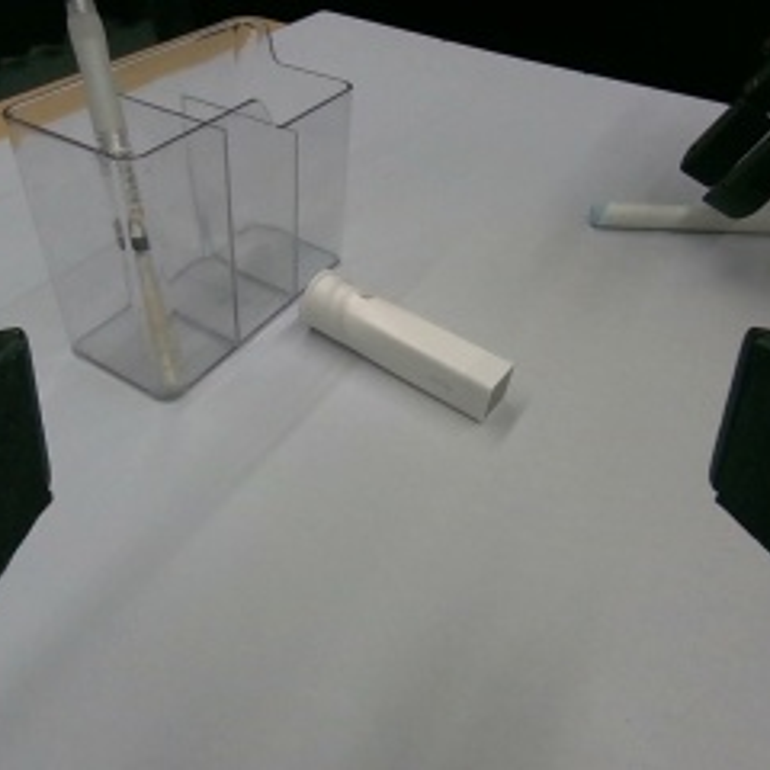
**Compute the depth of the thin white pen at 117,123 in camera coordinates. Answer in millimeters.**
247 millimeters

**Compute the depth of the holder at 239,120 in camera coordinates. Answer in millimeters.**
234 millimeters

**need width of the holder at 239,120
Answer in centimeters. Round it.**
13 centimeters

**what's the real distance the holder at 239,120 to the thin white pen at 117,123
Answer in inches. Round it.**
2 inches

